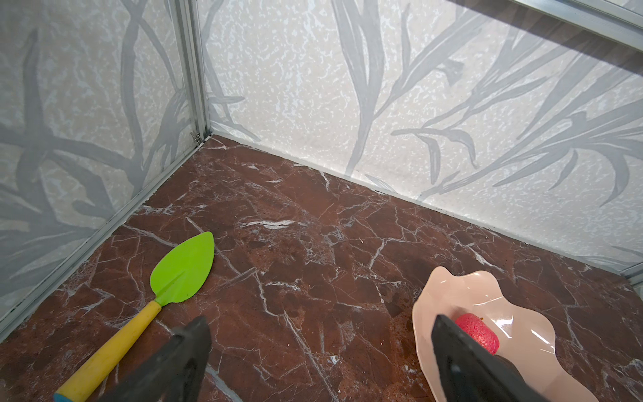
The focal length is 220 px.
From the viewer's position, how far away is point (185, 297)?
309 millimetres

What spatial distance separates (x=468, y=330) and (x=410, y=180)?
13.13 inches

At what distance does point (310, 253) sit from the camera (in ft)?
1.336

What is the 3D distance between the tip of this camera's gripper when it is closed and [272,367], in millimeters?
253

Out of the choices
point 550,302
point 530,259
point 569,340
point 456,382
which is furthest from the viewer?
point 530,259

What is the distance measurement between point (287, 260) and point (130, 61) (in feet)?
1.299

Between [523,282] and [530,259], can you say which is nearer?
[523,282]

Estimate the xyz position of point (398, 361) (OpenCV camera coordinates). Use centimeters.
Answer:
(11.4, 21.9, 32.8)

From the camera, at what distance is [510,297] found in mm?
451

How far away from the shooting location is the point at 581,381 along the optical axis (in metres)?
0.376

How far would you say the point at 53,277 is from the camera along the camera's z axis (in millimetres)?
330

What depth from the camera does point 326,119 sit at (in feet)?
1.694

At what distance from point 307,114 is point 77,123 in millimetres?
381

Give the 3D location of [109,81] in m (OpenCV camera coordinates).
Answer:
(-0.319, -0.167, 0.341)

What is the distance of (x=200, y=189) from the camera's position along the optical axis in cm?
43.7

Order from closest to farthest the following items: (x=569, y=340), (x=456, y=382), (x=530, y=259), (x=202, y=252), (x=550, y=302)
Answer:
(x=456, y=382), (x=202, y=252), (x=569, y=340), (x=550, y=302), (x=530, y=259)

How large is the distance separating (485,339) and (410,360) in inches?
4.34

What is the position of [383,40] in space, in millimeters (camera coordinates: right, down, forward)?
(114, -267, 403)

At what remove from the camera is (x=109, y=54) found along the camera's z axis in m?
0.330

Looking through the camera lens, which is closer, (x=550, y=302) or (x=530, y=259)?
(x=550, y=302)

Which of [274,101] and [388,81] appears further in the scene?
[274,101]

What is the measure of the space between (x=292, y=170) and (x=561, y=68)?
0.517 metres

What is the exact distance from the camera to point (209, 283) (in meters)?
0.334

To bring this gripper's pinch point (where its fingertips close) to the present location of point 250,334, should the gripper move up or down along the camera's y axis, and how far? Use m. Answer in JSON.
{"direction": "down", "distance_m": 0.120}

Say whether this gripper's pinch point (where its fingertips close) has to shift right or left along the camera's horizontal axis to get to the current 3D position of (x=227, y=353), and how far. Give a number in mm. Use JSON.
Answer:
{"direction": "left", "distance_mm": 118}

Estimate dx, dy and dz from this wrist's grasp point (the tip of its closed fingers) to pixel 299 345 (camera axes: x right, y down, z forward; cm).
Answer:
(-2.7, 13.7, 21.8)

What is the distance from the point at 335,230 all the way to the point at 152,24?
463mm
